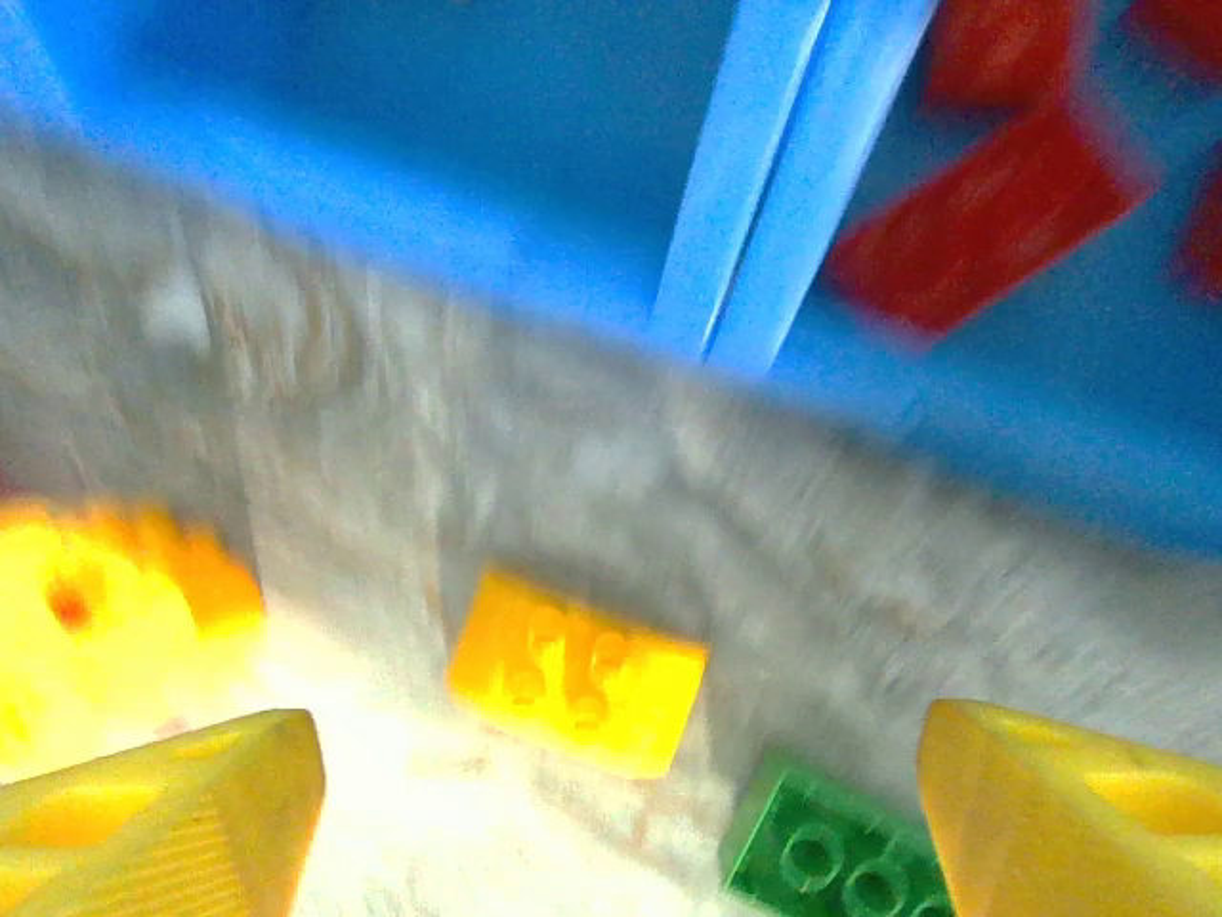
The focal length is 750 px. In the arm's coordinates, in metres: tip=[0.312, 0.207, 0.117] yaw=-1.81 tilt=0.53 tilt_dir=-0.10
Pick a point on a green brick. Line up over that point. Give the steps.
Green brick: at (812, 849)
Going straight down, the gripper lands at: (652, 630)
Gap right in the image ≈ 0.038 m
Gap up in the image ≈ -0.053 m
Image right, in the arm's axes = (cos(yaw), sin(yaw)) = (cos(-1.81), sin(-1.81)) = (-0.237, -0.972)
Image up, in the arm's axes = (-sin(yaw), cos(yaw)) = (0.972, -0.237)
Move = gap right × image right + gap up × image up = 0.038 × (-0.237, -0.972) + (-0.053) × (0.972, -0.237) = (-0.061, -0.024) m
Goal = tip + move = (0.312, 0.207) + (-0.061, -0.024) = (0.251, 0.183) m
Distance to move = √((-0.061)² + (-0.024)²) = 0.066 m
Already lined up (within 0.02 m)? 0.066 ≥ 0.02, so no
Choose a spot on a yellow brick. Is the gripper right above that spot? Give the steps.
Yellow brick: at (583, 682)
Going straight down, the gripper lands at: (652, 630)
Gap right in the image ≈ -0.017 m
Gap up in the image ≈ -0.012 m
Image right, in the arm's axes = (cos(yaw), sin(yaw)) = (cos(-1.81), sin(-1.81)) = (-0.237, -0.972)
Image up, in the arm's axes = (-sin(yaw), cos(yaw)) = (0.972, -0.237)
Move = gap right × image right + gap up × image up = -0.017 × (-0.237, -0.972) + (-0.012) × (0.972, -0.237) = (-0.008, 0.019) m
Goal = tip + move = (0.312, 0.207) + (-0.008, 0.019) = (0.304, 0.226) m
Distance to move = √((-0.008)² + 0.019²) = 0.021 m
Lined up (within 0.02 m)? 0.021 ≥ 0.02, so no
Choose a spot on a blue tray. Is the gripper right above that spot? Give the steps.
Blue tray: at (1089, 354)
Going straight down, the gripper lands at: (652, 630)
Gap right in the image ≈ 0.113 m
Gap up in the image ≈ 0.067 m
Image right, in the arm's axes = (cos(yaw), sin(yaw)) = (cos(-1.81), sin(-1.81)) = (-0.237, -0.972)
Image up, in the arm's axes = (-sin(yaw), cos(yaw)) = (0.972, -0.237)
Move = gap right × image right + gap up × image up = 0.113 × (-0.237, -0.972) + 0.067 × (0.972, -0.237) = (0.038, -0.126) m
Goal = tip + move = (0.312, 0.207) + (0.038, -0.126) = (0.350, 0.081) m
Distance to move = √(0.038² + (-0.126)²) = 0.132 m
Lined up (within 0.02 m)? 0.132 ≥ 0.02, so no
